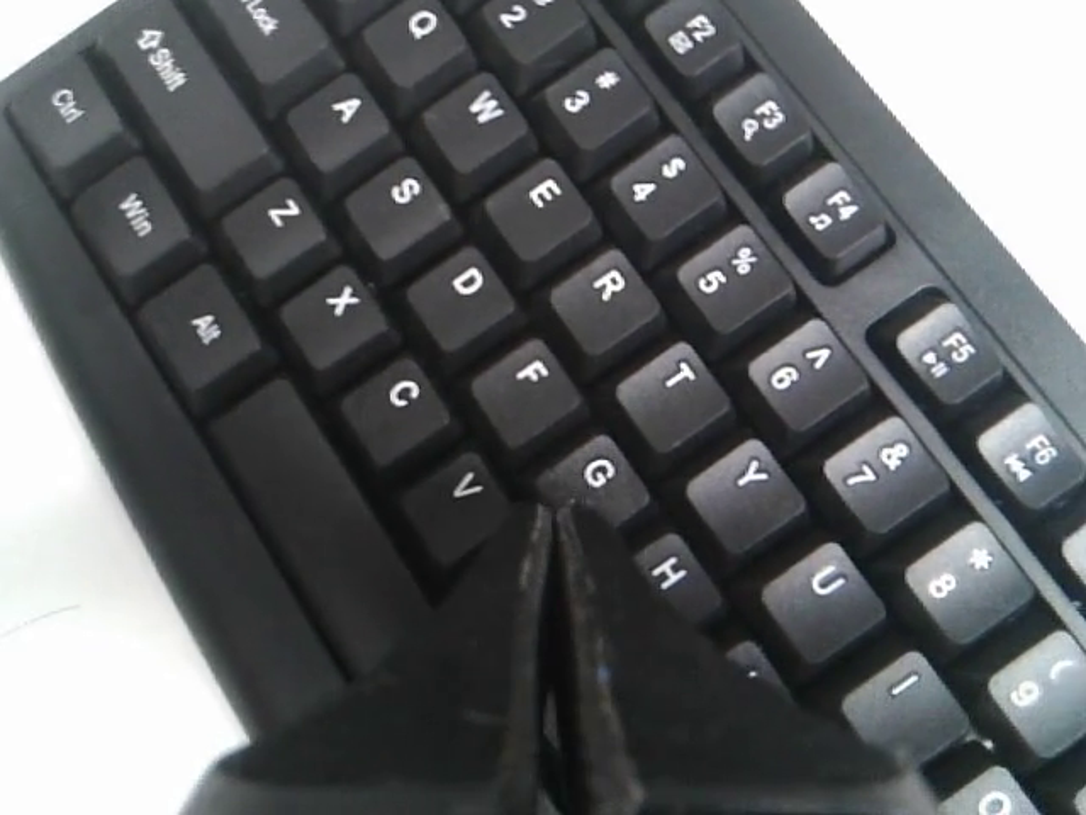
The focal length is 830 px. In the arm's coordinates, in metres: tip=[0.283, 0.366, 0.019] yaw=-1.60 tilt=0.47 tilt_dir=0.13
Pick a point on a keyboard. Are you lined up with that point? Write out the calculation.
Keyboard: at (379, 272)
Spot straight below the gripper: (555, 598)
Error right in the picture ≈ -0.032 m
Error up in the picture ≈ 0.052 m
Picture right, in the arm's axes = (cos(yaw), sin(yaw)) = (cos(-1.60), sin(-1.60)) = (-0.029, -1.000)
Picture up, in the arm's axes = (-sin(yaw), cos(yaw)) = (1.000, -0.029)
Move = error right × picture right + error up × picture up = -0.032 × (-0.029, -1.000) + 0.052 × (1.000, -0.029) = (0.053, 0.030) m
Goal = tip + move = (0.283, 0.366) + (0.053, 0.030) = (0.336, 0.396) m
Length of the move = √(0.053² + 0.030²) = 0.061 m
Lined up (within 0.02 m)? 0.061 ≥ 0.02, so no
